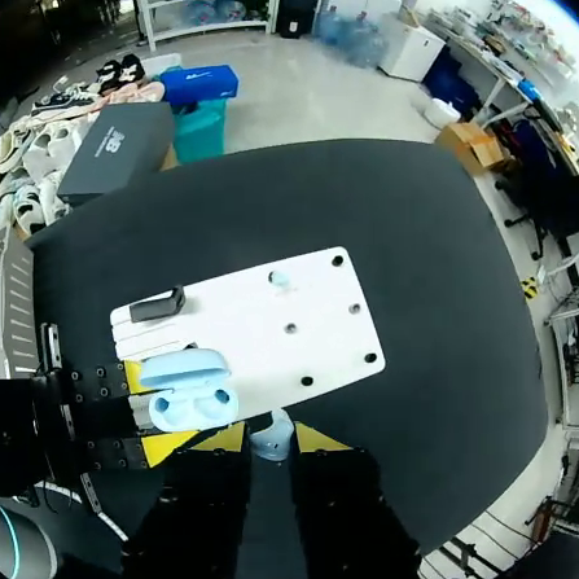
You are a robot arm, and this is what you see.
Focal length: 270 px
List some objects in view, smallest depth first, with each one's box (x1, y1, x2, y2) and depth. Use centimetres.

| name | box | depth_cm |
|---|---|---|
| black plastic clip | [130, 285, 185, 323] | 26.7 |
| white plastic board | [111, 247, 385, 418] | 30.1 |
| dark gray shoe box | [57, 102, 175, 207] | 48.2 |
| teal bin | [174, 100, 227, 163] | 91.0 |

